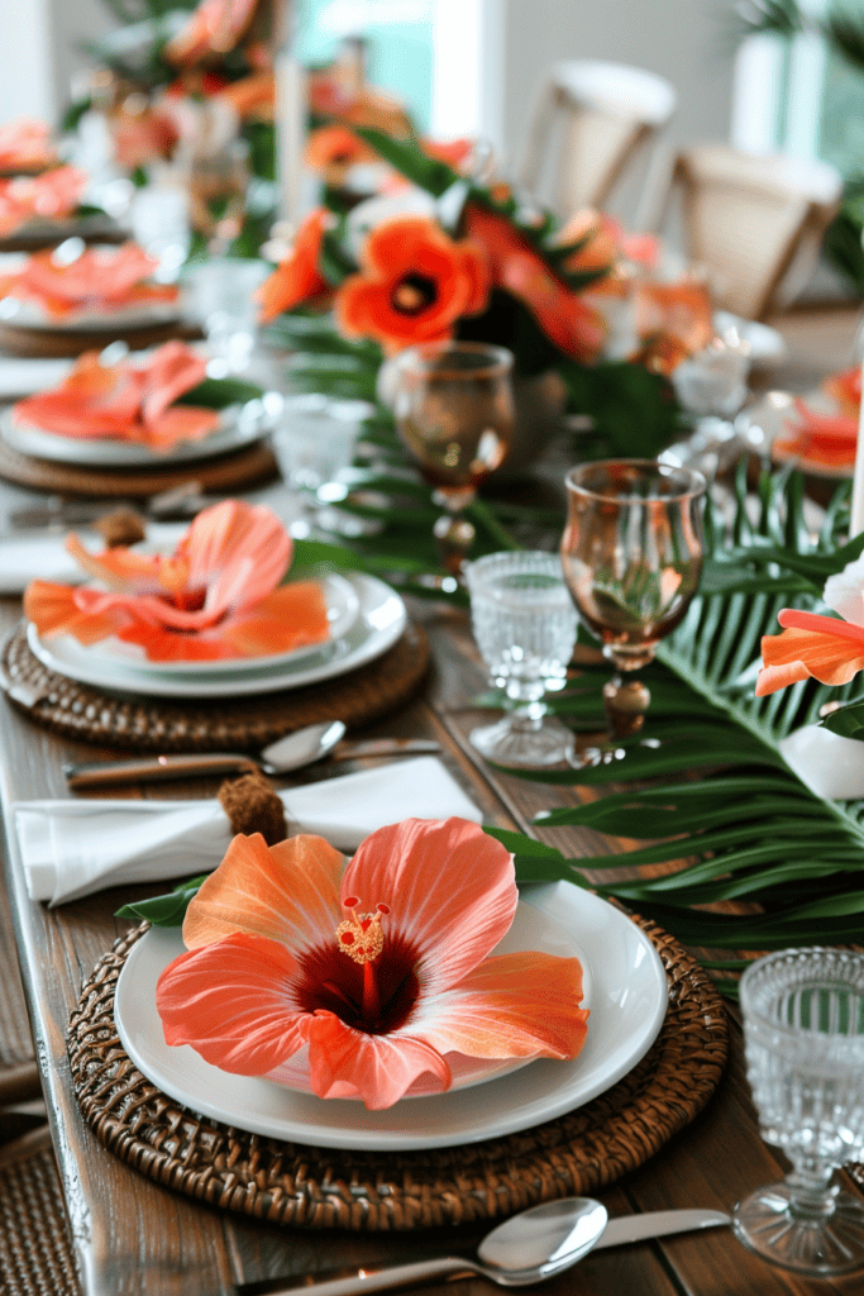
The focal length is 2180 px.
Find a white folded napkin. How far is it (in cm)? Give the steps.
Location: (204, 825)
Edge pixels: (20, 857), (461, 791)
Size in the image = sqrt((461 - 20)^2 + (857 - 791)^2) = 446 px
Actual size: about 25.6 cm
Depth = focal length * actual size / size in the image = 2180 * 25.6 / 446 = 125.1 cm
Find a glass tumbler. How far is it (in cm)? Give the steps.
Location: (523, 653)
Edge pixels: (518, 552), (530, 767)
Size in the image = sqrt((530 - 518)^2 + (767 - 552)^2) = 215 px
Actual size: about 13.7 cm
Depth = focal length * actual size / size in the image = 2180 * 13.7 / 215 = 138.9 cm
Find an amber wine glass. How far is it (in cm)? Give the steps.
Location: (631, 565)
Edge pixels: (624, 737), (636, 460)
Size in the image = sqrt((636 - 624)^2 + (737 - 460)^2) = 277 px
Actual size: about 16.9 cm
Depth = focal length * actual size / size in the image = 2180 * 16.9 / 277 = 133.0 cm
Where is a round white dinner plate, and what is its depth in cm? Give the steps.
Location: (440, 1113)
Edge pixels: (153, 1081), (662, 1015)
Size in the image = sqrt((662 - 153)^2 + (1081 - 1015)^2) = 513 px
Actual size: about 24.3 cm
Depth = focal length * actual size / size in the image = 2180 * 24.3 / 513 = 103.3 cm
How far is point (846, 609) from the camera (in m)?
1.10
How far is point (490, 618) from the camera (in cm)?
137.8
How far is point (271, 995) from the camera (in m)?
1.03
